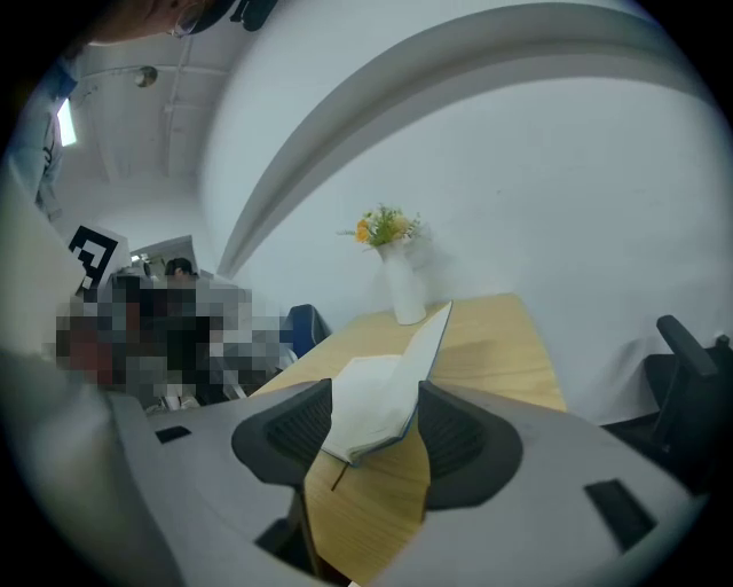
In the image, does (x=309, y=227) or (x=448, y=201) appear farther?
(x=309, y=227)

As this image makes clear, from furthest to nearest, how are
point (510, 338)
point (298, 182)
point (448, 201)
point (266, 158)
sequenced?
point (298, 182)
point (266, 158)
point (448, 201)
point (510, 338)

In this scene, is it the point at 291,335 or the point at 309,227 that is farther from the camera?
the point at 291,335

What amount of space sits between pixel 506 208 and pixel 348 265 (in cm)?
60.1

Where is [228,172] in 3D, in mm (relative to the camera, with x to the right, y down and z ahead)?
(-956, -830, 837)

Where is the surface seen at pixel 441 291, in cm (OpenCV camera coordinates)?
(24.4, -0.7, 54.9)

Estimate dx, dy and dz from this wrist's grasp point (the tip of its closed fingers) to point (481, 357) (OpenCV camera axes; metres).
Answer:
(0.203, 0.057, 0.151)

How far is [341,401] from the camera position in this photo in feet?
0.869

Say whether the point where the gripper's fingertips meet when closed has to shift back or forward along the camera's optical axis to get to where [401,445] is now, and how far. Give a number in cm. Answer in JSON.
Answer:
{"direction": "forward", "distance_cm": 7.1}

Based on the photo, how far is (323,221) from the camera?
732mm

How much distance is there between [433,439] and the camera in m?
0.077

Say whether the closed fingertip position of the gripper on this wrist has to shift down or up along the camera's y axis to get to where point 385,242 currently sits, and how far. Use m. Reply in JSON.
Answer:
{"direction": "up", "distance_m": 0.189}

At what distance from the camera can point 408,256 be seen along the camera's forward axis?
57.3 cm

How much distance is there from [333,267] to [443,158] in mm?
607

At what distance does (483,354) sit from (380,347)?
0.777 feet

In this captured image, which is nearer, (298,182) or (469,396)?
(469,396)

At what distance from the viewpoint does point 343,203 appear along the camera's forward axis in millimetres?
645

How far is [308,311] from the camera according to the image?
3.247 feet

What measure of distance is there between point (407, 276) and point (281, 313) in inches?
46.48

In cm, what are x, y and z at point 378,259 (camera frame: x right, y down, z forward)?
(3.9, -12.9, 64.4)

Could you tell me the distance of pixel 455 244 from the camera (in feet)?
1.566

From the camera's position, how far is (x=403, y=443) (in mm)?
180

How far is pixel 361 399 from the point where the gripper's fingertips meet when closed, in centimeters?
19.2

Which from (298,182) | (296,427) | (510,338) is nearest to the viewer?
(296,427)

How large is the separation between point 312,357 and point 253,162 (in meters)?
0.936

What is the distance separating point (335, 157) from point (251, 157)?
1.551 feet

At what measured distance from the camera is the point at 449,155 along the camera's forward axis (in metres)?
0.390
